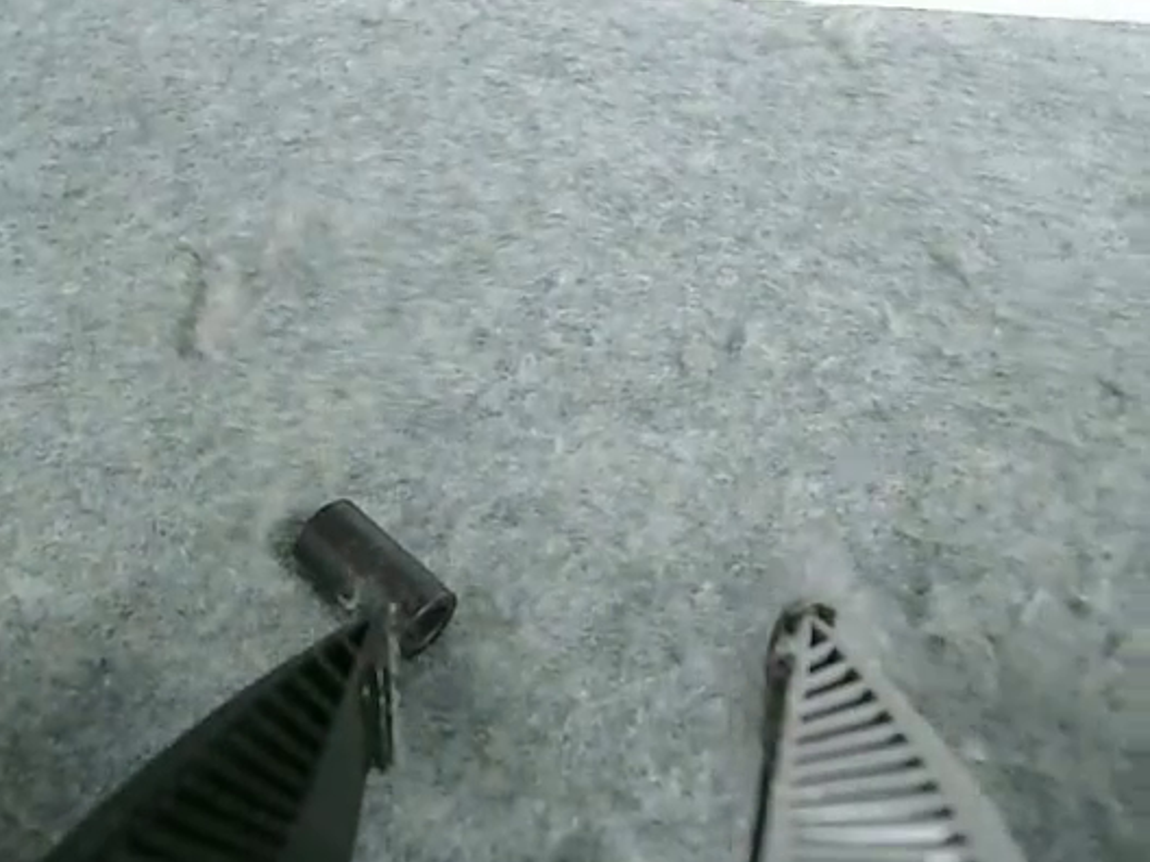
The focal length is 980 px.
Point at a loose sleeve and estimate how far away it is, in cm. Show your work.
Location: (373, 577)
Endpoints: (306, 523), (437, 638)
Apparent size = sqrt((437 - 306)^2 + (638 - 523)^2) = 174 px
Actual size: about 3.7 cm
Distance from the camera = focal length * actual size / apparent size = 980 * 3.7 / 174 = 20.8 cm
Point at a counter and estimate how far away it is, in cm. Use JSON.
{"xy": [739, 286], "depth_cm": 28.0}
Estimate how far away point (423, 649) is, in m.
0.20
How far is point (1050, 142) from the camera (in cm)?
33.1
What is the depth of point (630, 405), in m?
0.25
